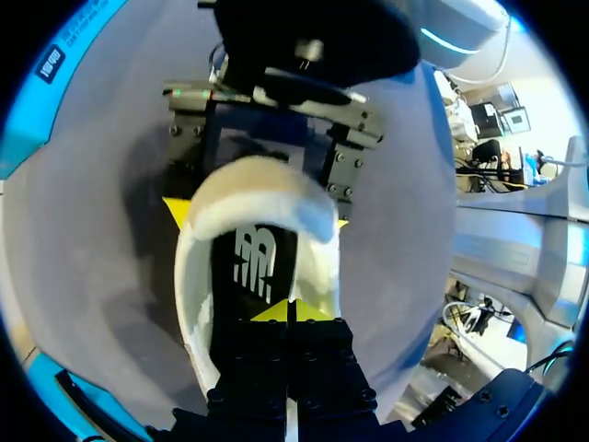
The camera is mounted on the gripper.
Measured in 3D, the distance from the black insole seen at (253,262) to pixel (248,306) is 3.4cm.
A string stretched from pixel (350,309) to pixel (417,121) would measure 27.6cm.
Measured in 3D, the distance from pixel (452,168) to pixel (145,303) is 47.3cm.
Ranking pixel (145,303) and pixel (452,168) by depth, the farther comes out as pixel (452,168).
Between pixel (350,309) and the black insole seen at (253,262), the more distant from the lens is pixel (350,309).
